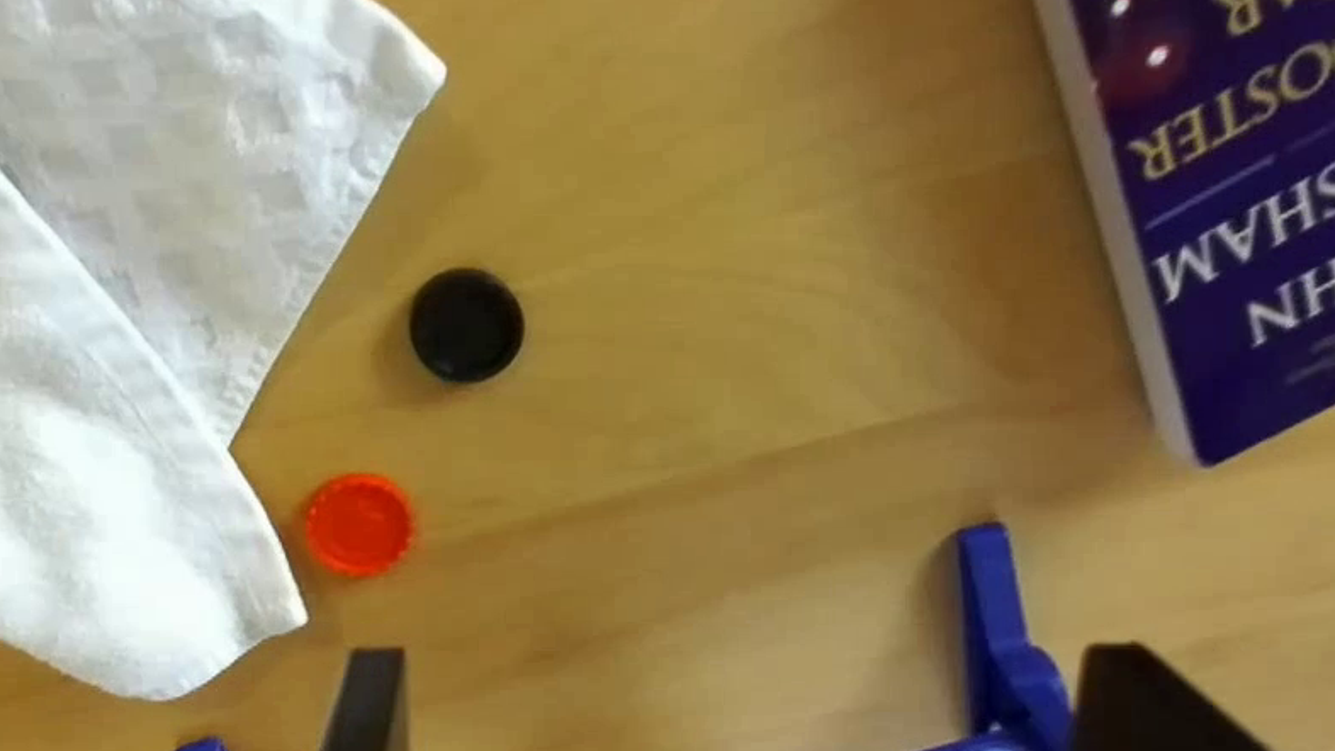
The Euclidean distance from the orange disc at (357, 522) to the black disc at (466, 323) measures 0.069 m.
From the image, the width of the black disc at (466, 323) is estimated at 0.032 m.
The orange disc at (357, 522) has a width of 0.033 m.
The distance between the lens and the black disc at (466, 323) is 0.342 m.
